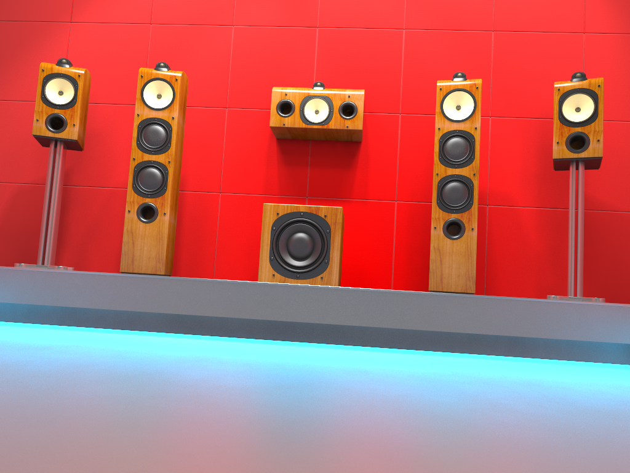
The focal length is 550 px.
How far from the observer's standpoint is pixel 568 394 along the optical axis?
145cm

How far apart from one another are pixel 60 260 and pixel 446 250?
2.18m

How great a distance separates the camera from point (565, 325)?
7.04 feet

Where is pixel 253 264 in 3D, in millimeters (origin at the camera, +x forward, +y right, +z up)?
(3066, -348, -157)

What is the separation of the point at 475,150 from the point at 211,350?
4.82 feet

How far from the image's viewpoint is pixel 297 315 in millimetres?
2232

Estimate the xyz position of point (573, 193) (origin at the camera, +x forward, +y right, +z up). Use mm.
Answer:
(2475, 1173, 197)

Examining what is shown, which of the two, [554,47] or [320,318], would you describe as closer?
[320,318]

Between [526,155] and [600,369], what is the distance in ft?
4.37

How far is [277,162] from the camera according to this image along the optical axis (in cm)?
311

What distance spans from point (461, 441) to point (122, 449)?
535 mm

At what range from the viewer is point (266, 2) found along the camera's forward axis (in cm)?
322

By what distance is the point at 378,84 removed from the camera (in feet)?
10.2

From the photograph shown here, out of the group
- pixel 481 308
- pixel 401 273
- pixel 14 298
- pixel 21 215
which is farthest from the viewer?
pixel 21 215

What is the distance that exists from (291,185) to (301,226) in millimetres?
696

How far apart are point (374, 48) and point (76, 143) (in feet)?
5.59

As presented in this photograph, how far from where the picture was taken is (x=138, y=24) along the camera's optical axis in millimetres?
3264

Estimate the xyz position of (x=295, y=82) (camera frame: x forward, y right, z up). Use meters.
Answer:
(3.15, -0.12, 0.89)

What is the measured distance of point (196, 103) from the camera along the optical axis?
3187 mm

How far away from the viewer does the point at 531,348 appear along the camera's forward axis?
2.34 metres

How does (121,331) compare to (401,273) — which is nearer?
(121,331)

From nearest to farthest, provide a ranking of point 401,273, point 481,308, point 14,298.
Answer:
point 481,308 → point 14,298 → point 401,273

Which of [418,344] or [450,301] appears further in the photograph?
[418,344]
